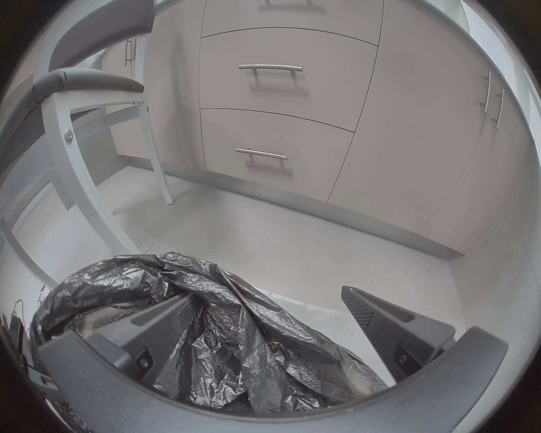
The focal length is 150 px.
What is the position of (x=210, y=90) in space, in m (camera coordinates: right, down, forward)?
(-0.173, -0.361, 0.318)

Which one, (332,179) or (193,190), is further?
(193,190)

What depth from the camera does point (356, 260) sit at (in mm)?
435

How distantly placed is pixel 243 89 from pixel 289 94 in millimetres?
123

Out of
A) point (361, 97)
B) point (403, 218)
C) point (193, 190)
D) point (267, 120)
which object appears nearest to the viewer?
point (361, 97)

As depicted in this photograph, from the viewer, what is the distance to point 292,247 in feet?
1.476

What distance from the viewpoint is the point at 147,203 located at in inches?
19.97

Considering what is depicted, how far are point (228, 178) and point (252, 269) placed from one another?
1.284ft

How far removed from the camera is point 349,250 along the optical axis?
46.1cm

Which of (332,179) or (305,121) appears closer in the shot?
(305,121)

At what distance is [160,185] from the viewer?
456mm

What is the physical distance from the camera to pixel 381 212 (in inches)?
15.89

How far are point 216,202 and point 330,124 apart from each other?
18.76 inches

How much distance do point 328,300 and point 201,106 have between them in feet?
2.187

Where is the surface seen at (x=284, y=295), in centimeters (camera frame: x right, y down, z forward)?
(3.3, 19.6, 33.6)

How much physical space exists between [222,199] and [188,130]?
0.295 metres

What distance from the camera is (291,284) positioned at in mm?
362

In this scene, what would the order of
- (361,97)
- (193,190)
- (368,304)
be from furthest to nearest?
(193,190)
(361,97)
(368,304)

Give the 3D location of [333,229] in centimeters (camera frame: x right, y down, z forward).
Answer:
(23.7, 4.6, 52.9)

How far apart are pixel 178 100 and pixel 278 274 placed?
0.634 metres

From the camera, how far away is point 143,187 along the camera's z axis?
1.903 feet

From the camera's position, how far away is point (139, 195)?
53.7cm

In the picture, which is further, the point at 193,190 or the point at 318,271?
the point at 193,190
